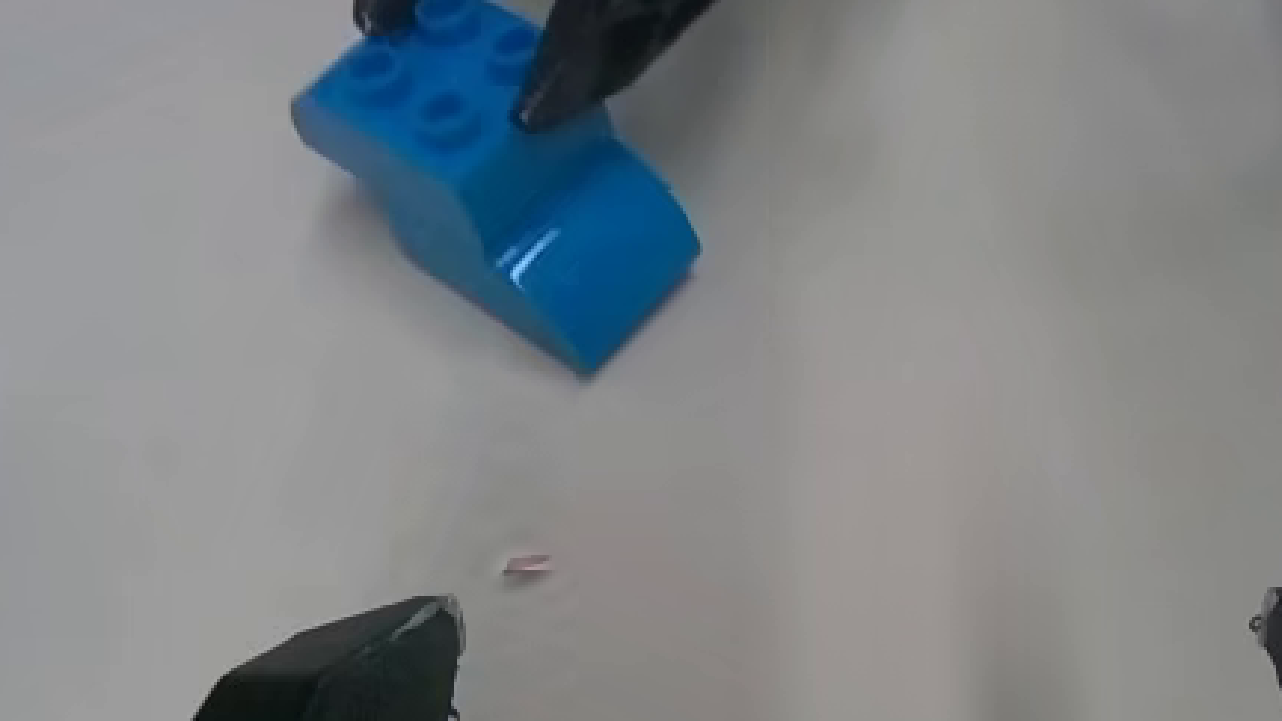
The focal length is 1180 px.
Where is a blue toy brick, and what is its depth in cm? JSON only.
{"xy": [547, 226], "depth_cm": 17.7}
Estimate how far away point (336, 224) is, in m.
0.210
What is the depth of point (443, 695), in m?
0.099
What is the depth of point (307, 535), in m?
0.181
